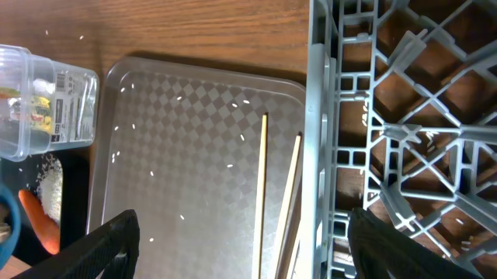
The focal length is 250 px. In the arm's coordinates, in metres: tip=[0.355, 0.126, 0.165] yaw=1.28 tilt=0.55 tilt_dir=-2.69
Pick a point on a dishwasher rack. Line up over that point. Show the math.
Dishwasher rack: pixel (474, 138)
Going straight down, the gripper lands at: (312, 169)
Offset right in the picture ≈ 0.120 m
Offset up in the picture ≈ 0.034 m
Picture right, in the arm's axes = (cos(yaw), sin(yaw)) = (cos(1.28), sin(1.28)) = (0.287, 0.958)
Picture up, in the arm's axes = (-sin(yaw), cos(yaw)) = (-0.958, 0.287)
Move = offset right × picture right + offset up × picture up = 0.120 × (0.287, 0.958) + 0.034 × (-0.958, 0.287) = (0.002, 0.125) m
New position = tip + move = (0.355, 0.126) + (0.002, 0.125) = (0.357, 0.251) m
Length of the move = √(0.002² + 0.125²) = 0.125 m
Already lined up (within 0.02 m)? 0.125 ≥ 0.02, so no
